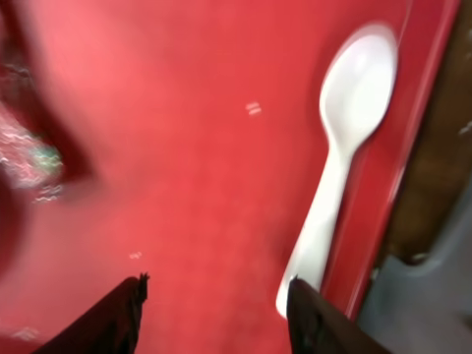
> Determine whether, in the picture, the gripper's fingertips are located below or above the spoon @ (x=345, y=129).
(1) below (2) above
1
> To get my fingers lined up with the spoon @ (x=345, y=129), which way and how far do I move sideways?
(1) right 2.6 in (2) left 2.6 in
1
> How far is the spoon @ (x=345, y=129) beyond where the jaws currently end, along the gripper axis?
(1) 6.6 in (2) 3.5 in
2
